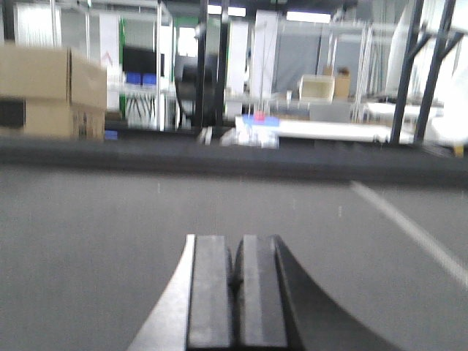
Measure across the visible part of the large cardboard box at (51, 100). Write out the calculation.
Physical size ≈ 21.6 cm
Edge pixels: (49, 136), (55, 49)
Apparent size = √((55 − 49)² + (136 − 49)²) = 87 px
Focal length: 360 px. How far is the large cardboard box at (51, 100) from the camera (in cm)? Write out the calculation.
Distance = focal length × physical size ÷ apparent size = 360 × 21.6 ÷ 87 = 89.4 cm
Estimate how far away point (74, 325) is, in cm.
37.7
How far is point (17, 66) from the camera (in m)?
0.875
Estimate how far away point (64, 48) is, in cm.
90.1
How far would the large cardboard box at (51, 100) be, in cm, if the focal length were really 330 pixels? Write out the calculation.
Distance = focal length × physical size ÷ apparent size = 330 × 21.6 ÷ 87 = 81.9 cm
